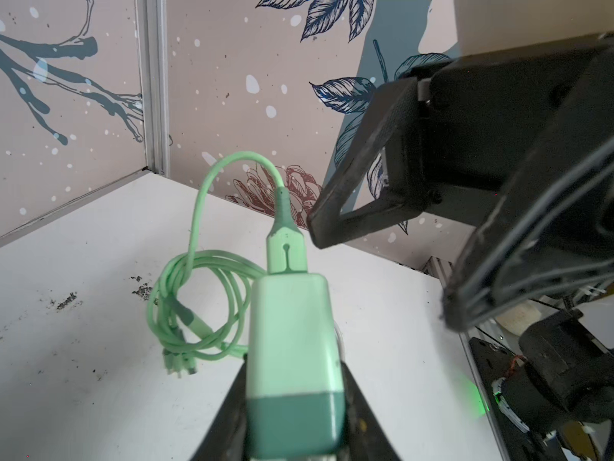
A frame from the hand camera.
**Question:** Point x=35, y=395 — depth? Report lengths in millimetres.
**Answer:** 236 mm

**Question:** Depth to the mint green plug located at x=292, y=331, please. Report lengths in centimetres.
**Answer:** 7.4 cm

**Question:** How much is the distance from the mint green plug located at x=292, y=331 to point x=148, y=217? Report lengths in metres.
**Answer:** 0.499 m

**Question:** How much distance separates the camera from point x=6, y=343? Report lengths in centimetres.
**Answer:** 26.0 cm

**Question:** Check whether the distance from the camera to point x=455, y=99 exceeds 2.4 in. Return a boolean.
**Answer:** true

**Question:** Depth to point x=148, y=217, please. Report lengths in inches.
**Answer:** 18.6 in

